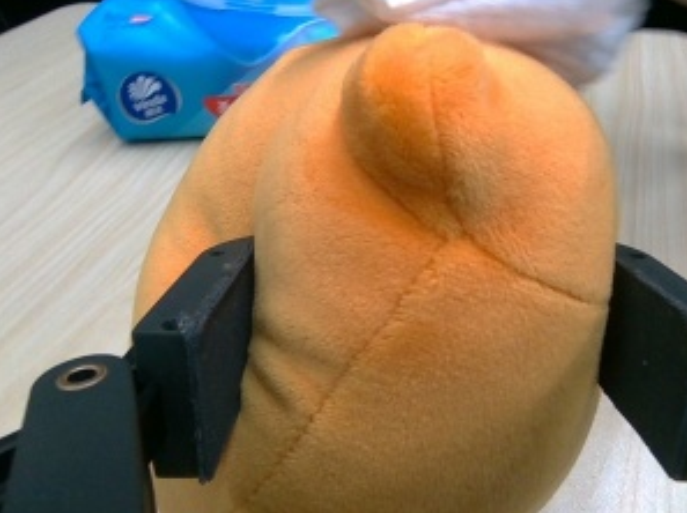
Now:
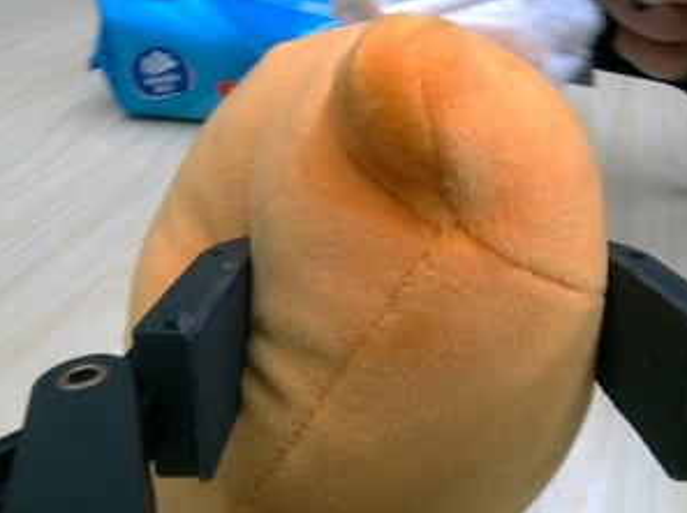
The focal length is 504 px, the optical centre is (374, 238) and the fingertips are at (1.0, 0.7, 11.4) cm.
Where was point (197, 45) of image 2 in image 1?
[179, 65]
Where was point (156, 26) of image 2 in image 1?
[136, 52]
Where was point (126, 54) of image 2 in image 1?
[113, 83]
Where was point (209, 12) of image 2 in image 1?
[186, 31]
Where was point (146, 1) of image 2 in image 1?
[125, 28]
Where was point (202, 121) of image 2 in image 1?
[200, 134]
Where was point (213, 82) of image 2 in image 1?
[200, 98]
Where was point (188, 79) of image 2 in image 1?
[175, 99]
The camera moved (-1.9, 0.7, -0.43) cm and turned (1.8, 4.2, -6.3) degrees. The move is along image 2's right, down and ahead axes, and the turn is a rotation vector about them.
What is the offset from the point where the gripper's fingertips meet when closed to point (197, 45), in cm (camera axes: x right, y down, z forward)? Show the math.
Same point in image 1: (179, 65)
Lens distortion: small
Corrected for the turn = (179, 65) rotated by (-1.8, -4.2, 6.3) degrees = (158, 55)
Disparity in x = 158 - 197 = -39 px
Pixels from centre = 158 - 374 = -216 px
Depth = (focal length * move right - pixels from centre * move ahead) / disparity = (504 * (-1.9) - (-216) * (-0.43)) / (-39) = (-957.6 - 92.88) / (-39) = -1050.48 / (-39) = 26.9 cm
Right of the camera = (x - centre x) * depth / focal length = (197 - 374) * 26.9 / 504 = -9.4 cm
Down from the camera = (y - centre y) * depth / focal length = (45 - 238) * 26.9 / 504 = -10.3 cm
Offset = (right, down, depth) - fingertips = (-9.4, -10.3, 26.9) - (1.0, 0.7, 11.4) = (-10.4, -11.0, 15.5) cm
Between the fingers? no
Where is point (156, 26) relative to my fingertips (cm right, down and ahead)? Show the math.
Same point in image 1: (136, 52)
Lens distortion: small
Corrected for the turn = (136, 52) rotated by (-1.8, -4.2, 6.3) degrees = (114, 36)
Disparity in x = 114 - 156 = -42 px
Pixels from centre = 114 - 374 = -260 px
Depth = (focal length * move right - pixels from centre * move ahead) / disparity = (504 * (-1.9) - (-260) * (-0.43)) / (-42) = (-957.6 - 111.8) / (-42) = -1069.4 / (-42) = 25.5 cm
Right of the camera ≈ -11.2 cm
Down from the camera ≈ -10.8 cm
Offset = (right, down, depth) - fingertips = (-11.2, -10.8, 25.5) - (1.0, 0.7, 11.4) = (-12.2, -11.5, 14.1) cm
Between the fingers? no
